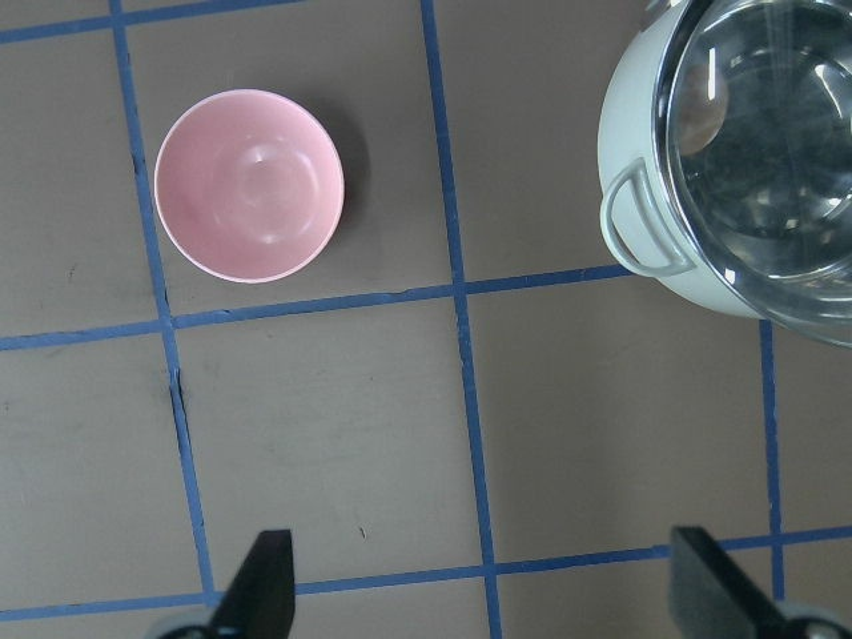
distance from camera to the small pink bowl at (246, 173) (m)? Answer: 0.479 metres
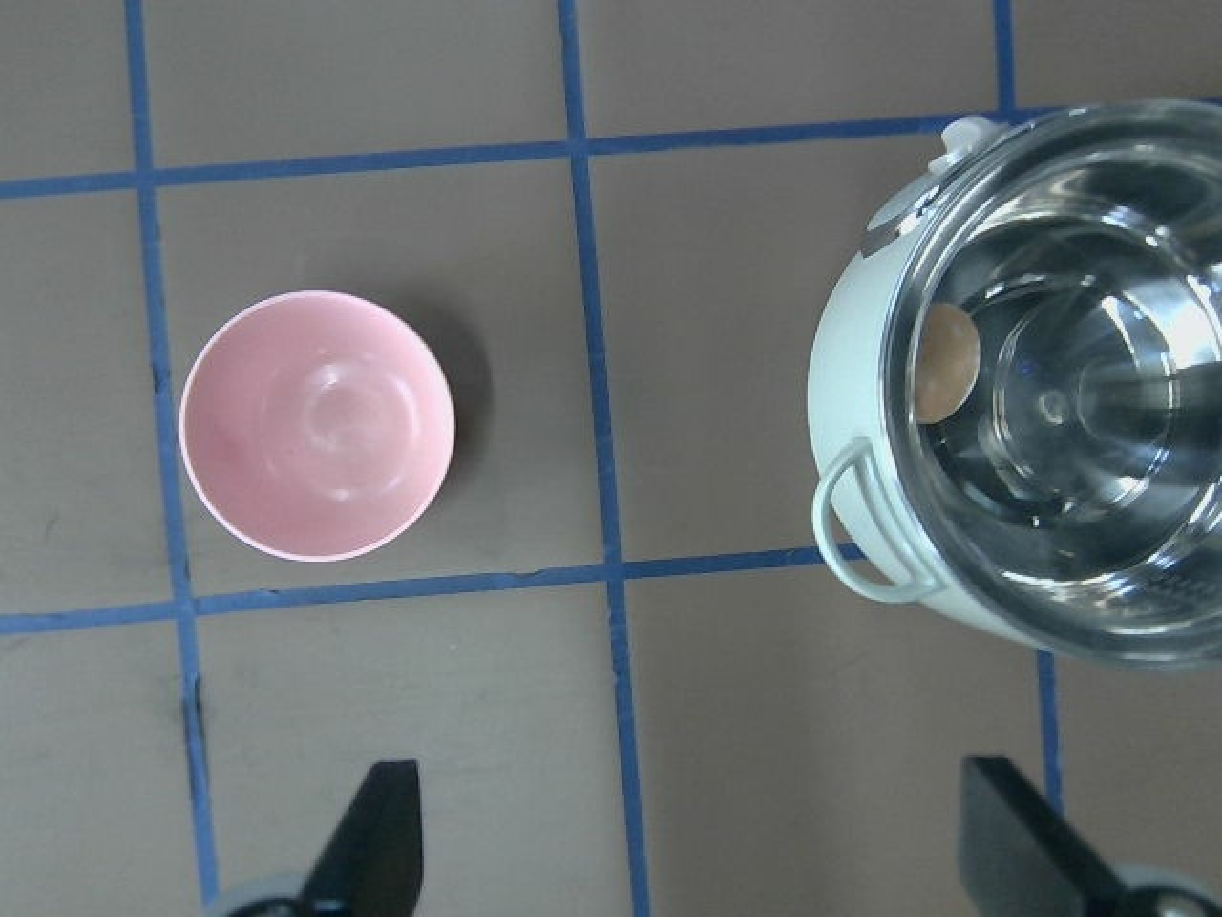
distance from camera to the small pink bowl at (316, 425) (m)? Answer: 0.484 metres
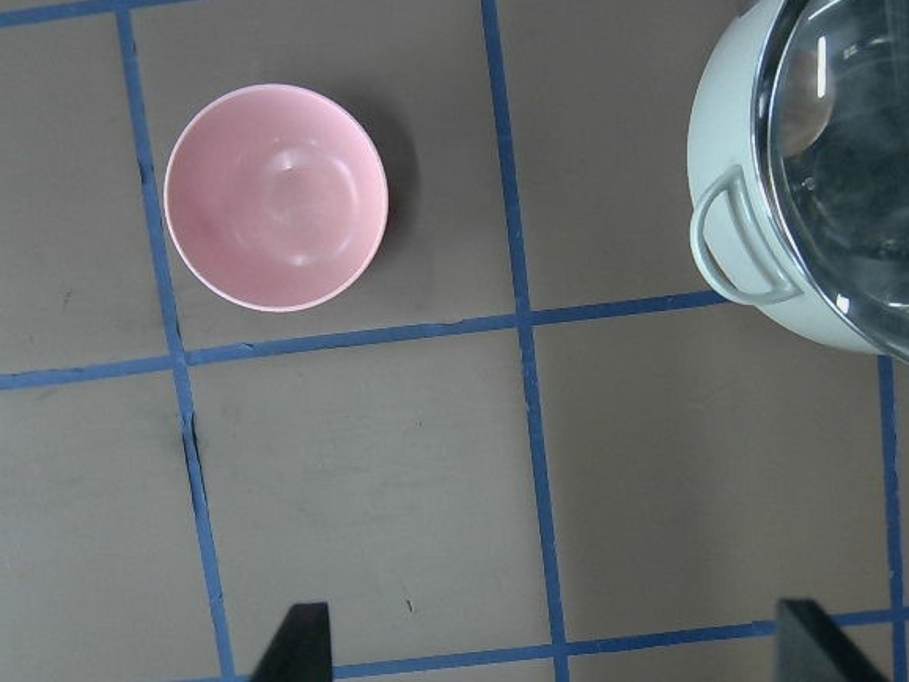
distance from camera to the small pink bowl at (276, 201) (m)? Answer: 0.482 metres
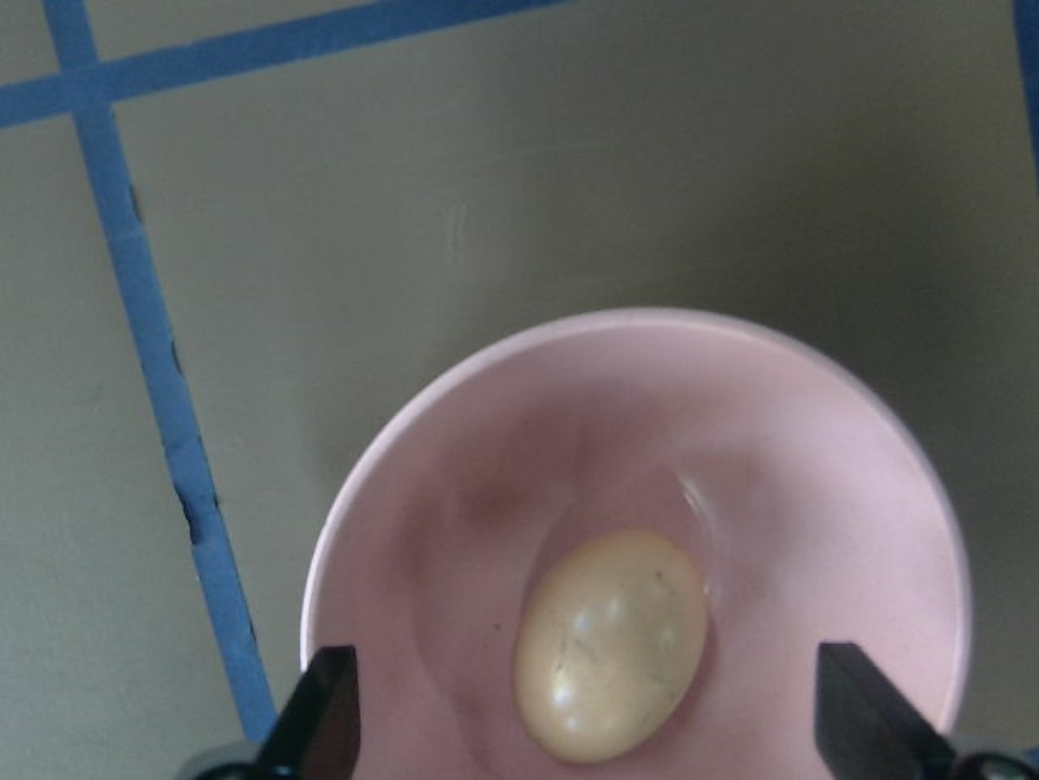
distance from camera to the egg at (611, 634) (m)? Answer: 0.177 metres
